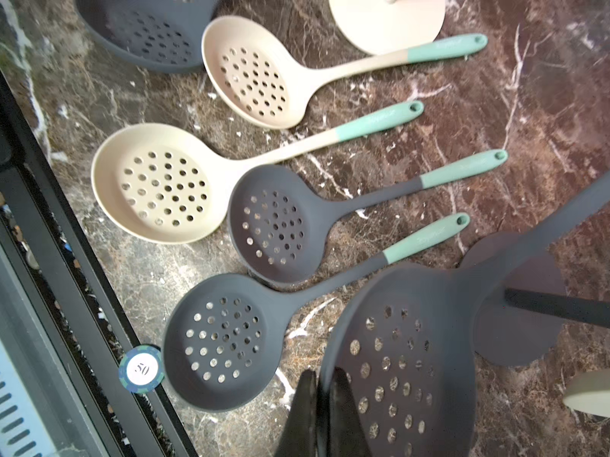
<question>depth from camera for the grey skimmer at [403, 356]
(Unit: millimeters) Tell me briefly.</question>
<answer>119 millimeters.</answer>
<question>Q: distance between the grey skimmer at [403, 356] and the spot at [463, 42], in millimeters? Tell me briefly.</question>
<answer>Close to 335 millimeters.</answer>
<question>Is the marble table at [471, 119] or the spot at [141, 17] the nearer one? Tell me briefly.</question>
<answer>The spot at [141, 17] is closest.</answer>
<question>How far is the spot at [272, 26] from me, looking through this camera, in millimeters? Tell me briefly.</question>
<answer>284 millimeters or so.</answer>
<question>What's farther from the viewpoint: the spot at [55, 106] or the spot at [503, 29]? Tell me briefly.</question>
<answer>The spot at [503, 29] is further away.</answer>
